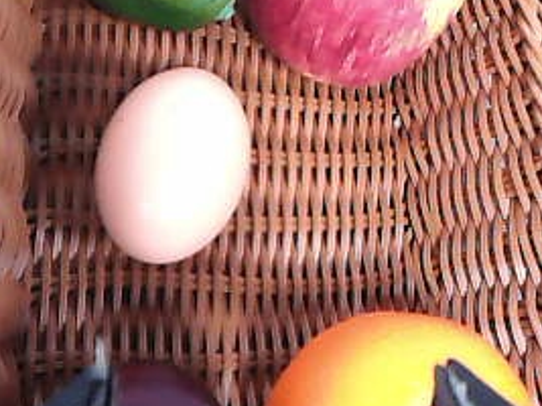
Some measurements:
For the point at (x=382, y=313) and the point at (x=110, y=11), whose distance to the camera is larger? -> the point at (x=110, y=11)
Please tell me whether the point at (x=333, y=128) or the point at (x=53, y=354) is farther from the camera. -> the point at (x=333, y=128)
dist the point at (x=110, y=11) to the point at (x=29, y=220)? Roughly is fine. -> 7 centimetres
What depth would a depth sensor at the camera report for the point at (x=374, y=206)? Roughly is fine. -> 32 centimetres
